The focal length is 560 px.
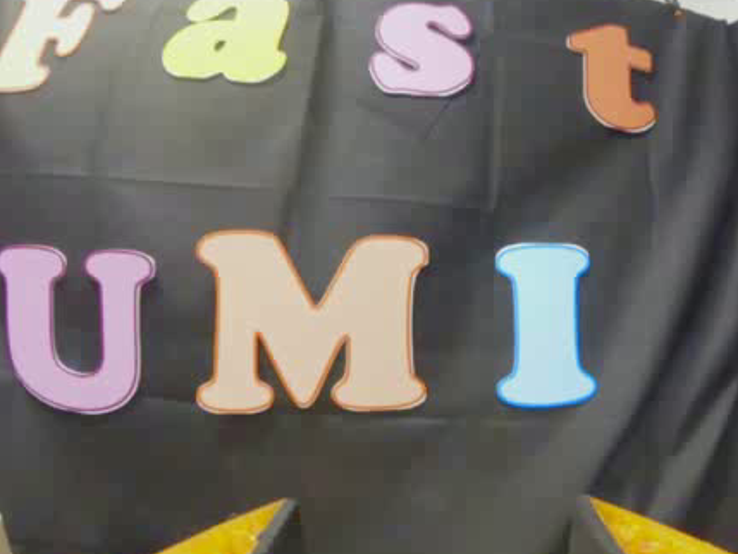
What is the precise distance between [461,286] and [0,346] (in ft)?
2.56

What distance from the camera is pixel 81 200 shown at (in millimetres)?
852

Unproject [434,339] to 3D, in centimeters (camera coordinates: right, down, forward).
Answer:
(9.5, 10.6, 82.3)

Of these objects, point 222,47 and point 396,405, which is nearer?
point 396,405

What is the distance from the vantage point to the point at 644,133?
0.90 metres

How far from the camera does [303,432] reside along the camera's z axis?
2.605 ft

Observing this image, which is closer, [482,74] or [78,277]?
[78,277]

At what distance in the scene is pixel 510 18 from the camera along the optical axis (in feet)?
3.08

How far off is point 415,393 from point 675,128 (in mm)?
704

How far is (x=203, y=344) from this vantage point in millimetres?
816

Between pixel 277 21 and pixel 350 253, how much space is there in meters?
0.52

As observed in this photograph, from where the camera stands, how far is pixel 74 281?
0.83 metres

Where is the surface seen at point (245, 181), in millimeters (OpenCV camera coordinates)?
(-198, -171, 864)

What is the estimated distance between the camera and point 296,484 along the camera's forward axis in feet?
2.56

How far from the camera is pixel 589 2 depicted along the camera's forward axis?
954mm

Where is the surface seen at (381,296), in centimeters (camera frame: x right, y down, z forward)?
(1.7, 3.3, 83.1)

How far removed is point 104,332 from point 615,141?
0.92 m

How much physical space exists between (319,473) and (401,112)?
0.66 meters

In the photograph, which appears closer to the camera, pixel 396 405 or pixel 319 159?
pixel 396 405

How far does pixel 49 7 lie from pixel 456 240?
3.360ft

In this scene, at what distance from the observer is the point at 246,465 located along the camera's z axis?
0.79 meters
